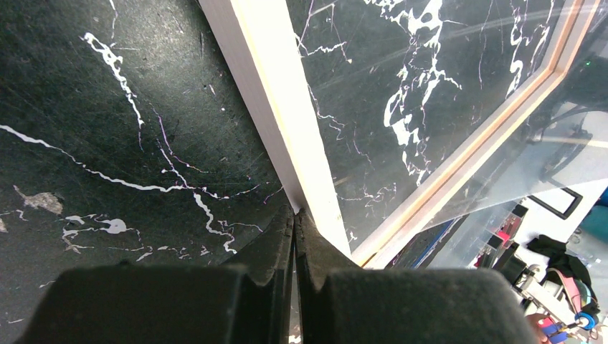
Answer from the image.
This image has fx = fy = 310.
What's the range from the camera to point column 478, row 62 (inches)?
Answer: 8.7
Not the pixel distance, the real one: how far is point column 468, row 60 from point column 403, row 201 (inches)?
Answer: 4.5
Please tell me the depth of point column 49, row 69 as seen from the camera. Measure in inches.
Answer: 2.9
